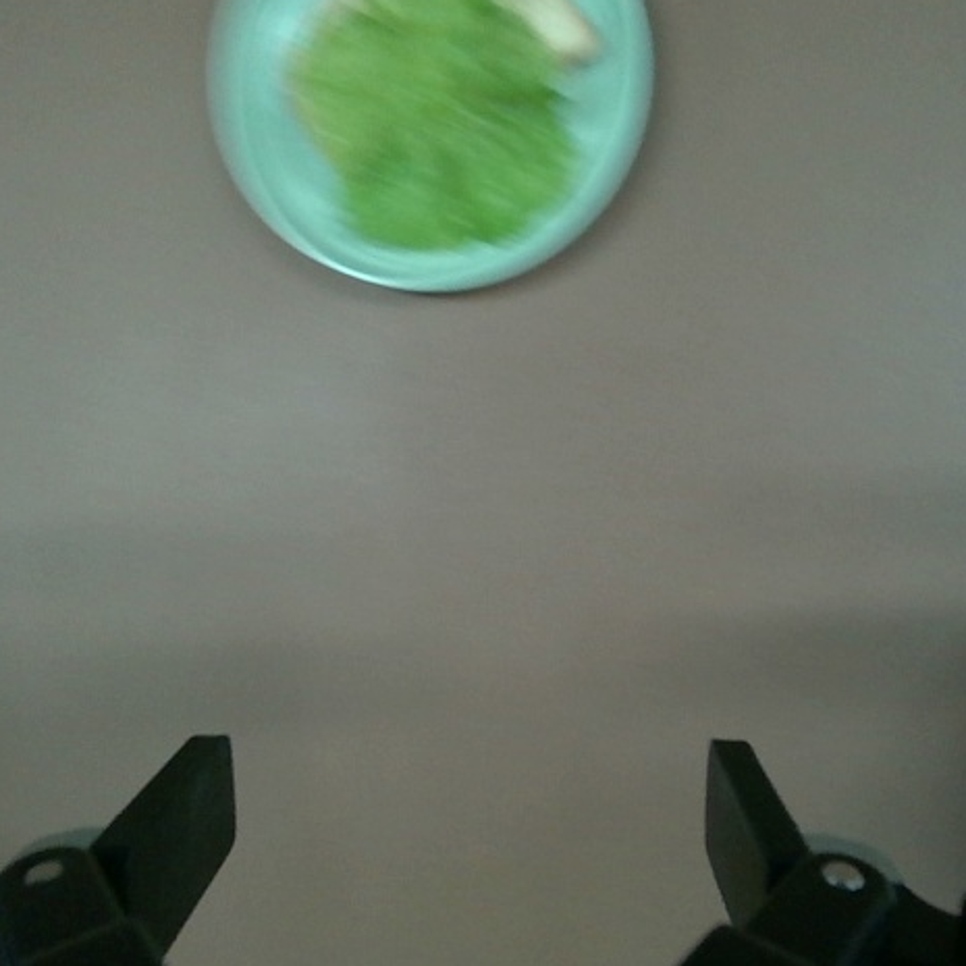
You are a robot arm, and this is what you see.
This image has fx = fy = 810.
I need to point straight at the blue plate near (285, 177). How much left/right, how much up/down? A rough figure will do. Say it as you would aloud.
Ten centimetres to the left, then nineteen centimetres up
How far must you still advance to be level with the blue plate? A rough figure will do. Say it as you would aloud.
Twenty-four centimetres
